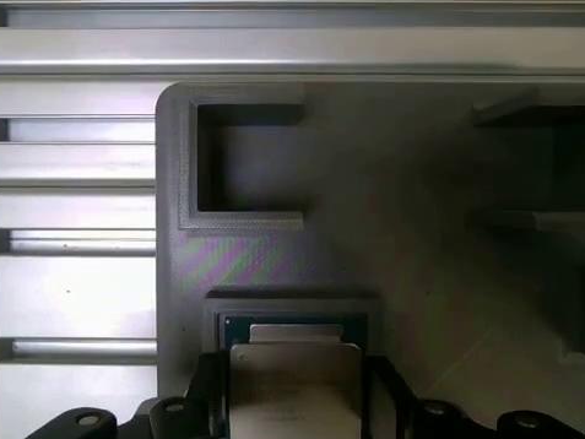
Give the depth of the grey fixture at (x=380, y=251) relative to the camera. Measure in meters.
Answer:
around 0.166 m
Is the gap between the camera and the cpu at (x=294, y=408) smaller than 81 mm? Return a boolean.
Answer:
false
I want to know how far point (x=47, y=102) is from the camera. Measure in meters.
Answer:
around 0.162 m
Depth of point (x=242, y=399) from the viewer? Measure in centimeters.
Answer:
around 15.0 cm
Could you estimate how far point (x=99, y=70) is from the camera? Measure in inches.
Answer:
around 6.5 in
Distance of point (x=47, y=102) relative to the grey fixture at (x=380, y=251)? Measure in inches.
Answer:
around 5.0 in
